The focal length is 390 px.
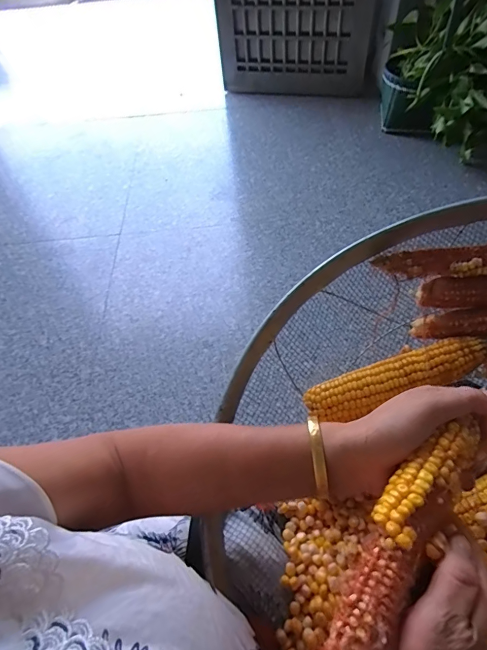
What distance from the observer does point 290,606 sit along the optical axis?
32.7cm

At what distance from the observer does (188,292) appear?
1.050 metres

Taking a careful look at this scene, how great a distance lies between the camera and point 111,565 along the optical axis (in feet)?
0.678

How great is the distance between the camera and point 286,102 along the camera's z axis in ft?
5.360

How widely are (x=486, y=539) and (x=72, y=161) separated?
1561 mm

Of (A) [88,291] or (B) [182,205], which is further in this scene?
(B) [182,205]

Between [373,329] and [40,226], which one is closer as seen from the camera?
[373,329]

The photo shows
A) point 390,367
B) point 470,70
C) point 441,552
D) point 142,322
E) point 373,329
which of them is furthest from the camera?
point 470,70

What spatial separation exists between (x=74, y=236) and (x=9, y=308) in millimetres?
297

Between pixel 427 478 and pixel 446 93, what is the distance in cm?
135.9

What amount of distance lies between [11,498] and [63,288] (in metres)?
0.956

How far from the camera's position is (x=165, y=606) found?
0.204 m

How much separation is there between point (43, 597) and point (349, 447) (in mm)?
194

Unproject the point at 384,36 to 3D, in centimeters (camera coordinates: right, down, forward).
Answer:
(52.5, -106.1, 144.9)

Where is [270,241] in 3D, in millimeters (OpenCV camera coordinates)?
(81, -245, 1157)

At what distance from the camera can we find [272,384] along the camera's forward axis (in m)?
0.418

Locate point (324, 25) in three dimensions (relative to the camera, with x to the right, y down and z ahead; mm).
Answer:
(295, -1077, 1430)

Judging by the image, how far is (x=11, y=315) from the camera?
103.6cm

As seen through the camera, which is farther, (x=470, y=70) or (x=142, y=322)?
(x=470, y=70)

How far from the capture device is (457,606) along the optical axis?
202 mm

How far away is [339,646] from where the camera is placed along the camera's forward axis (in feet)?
0.671

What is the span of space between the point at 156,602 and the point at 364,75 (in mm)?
1822

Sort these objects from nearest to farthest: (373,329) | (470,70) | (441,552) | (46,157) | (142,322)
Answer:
(441,552) < (373,329) < (142,322) < (470,70) < (46,157)
